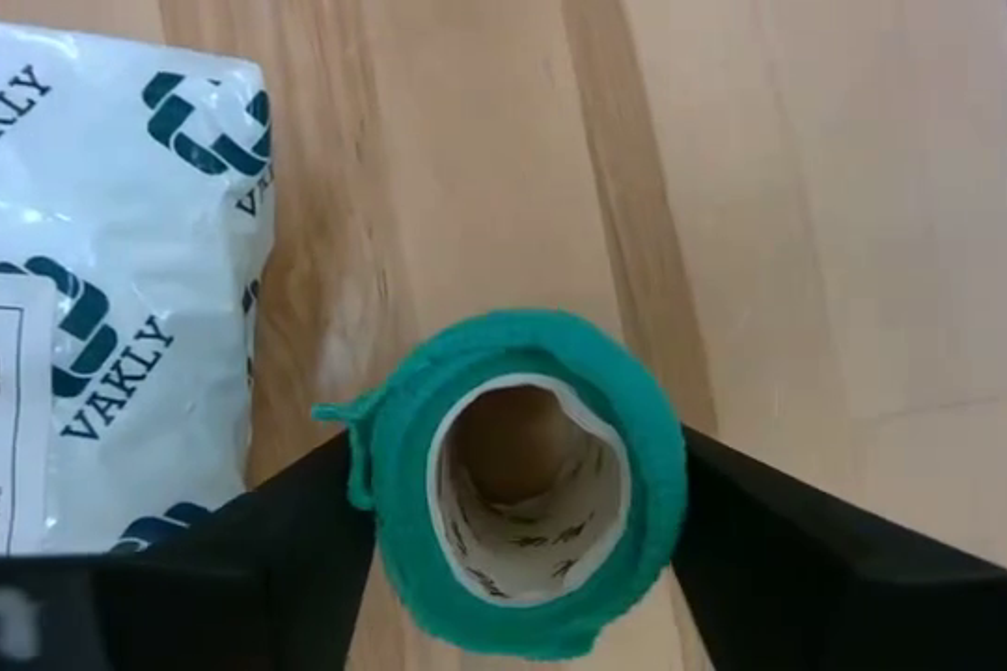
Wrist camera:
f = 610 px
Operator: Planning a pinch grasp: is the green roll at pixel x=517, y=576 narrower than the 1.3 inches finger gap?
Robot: No.
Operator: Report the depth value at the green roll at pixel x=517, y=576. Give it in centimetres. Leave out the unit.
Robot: 8.9
